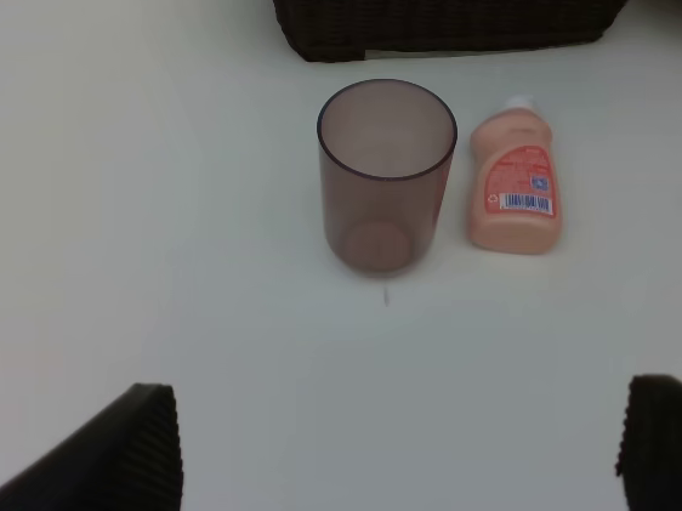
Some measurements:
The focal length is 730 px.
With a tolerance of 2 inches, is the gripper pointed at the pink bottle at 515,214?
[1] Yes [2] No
2
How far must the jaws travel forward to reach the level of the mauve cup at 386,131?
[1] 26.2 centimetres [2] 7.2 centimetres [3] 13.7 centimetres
1
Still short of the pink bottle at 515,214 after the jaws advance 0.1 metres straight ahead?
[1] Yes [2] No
1
